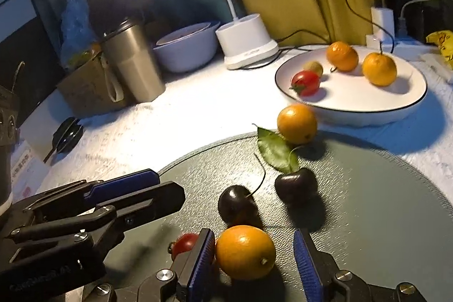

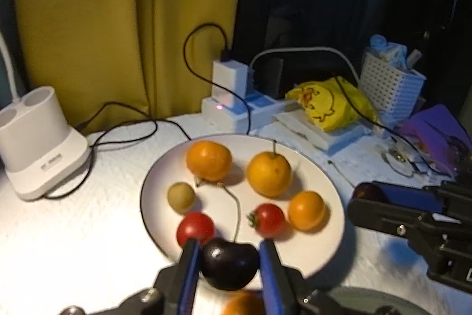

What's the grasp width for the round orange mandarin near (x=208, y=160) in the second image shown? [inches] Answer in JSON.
{"value_in": 1.7}

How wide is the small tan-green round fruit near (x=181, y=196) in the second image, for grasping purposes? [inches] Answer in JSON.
{"value_in": 1.0}

